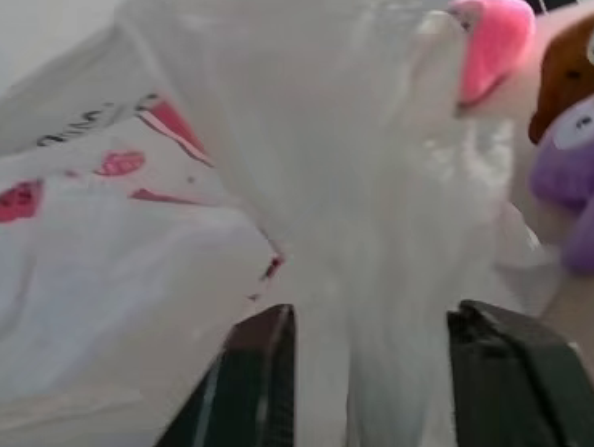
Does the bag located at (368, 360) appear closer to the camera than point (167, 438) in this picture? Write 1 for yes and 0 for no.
0
